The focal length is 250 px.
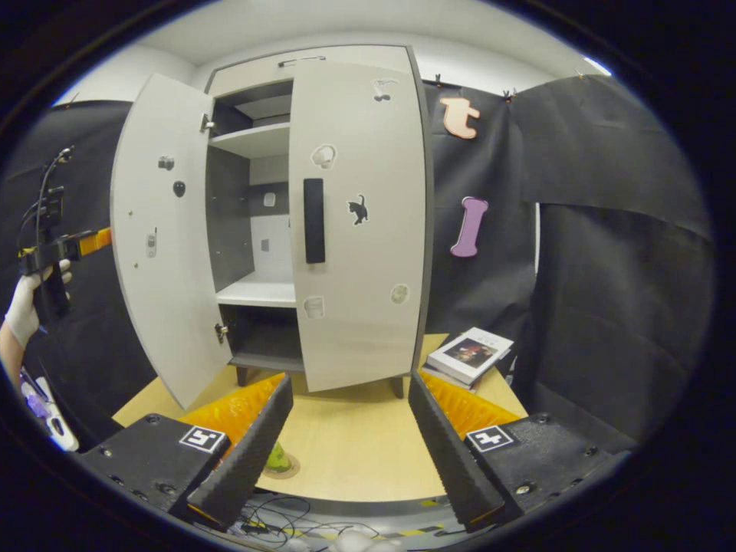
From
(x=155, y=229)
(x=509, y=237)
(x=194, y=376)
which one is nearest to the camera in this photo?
(x=155, y=229)

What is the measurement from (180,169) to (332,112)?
31.9cm

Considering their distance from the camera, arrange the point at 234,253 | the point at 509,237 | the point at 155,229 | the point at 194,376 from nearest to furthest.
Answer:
the point at 155,229 → the point at 194,376 → the point at 234,253 → the point at 509,237

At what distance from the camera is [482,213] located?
3.260 feet

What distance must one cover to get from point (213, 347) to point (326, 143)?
569mm

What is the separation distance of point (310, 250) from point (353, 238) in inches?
3.37

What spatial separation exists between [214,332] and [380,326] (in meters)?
0.40

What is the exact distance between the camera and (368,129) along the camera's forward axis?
381 mm

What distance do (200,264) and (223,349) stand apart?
10.40 inches

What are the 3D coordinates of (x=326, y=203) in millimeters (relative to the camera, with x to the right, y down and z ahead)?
(-69, -143, 404)

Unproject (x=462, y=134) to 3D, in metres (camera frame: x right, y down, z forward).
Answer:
(0.450, -0.733, 0.892)

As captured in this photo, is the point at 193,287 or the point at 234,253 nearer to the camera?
the point at 193,287

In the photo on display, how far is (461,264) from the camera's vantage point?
106.1cm

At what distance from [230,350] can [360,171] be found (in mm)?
605

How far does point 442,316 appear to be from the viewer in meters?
1.14

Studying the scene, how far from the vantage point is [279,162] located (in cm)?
66.5

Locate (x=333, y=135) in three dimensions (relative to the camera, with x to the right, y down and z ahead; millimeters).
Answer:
(-56, -284, 367)

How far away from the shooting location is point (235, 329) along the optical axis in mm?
619

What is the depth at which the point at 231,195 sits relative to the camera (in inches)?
22.28

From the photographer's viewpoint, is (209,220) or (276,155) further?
(276,155)

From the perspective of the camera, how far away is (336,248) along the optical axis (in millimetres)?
432

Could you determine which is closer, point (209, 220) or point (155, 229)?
point (155, 229)

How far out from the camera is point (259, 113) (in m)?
0.56
